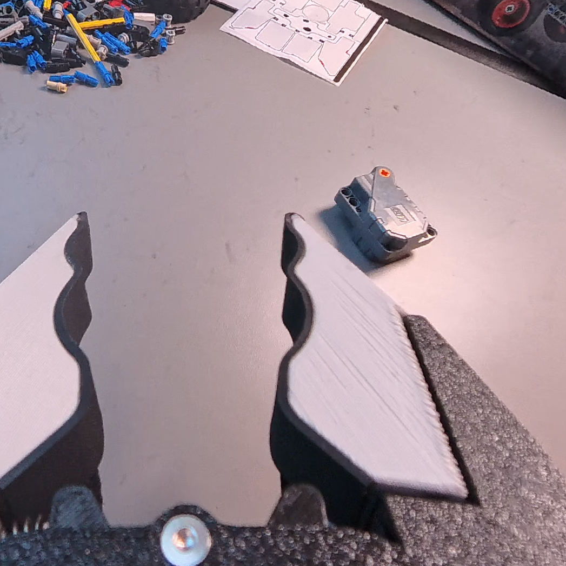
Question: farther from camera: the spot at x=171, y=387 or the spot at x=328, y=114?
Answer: spot at x=328, y=114

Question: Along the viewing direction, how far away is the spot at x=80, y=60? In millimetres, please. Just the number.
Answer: 265

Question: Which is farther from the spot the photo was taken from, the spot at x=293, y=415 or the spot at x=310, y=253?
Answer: spot at x=310, y=253

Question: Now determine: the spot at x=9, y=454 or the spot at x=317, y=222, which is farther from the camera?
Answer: spot at x=317, y=222

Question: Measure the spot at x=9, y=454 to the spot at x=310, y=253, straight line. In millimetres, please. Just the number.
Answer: 82

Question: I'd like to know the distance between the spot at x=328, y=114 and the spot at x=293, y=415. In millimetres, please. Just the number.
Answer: 287

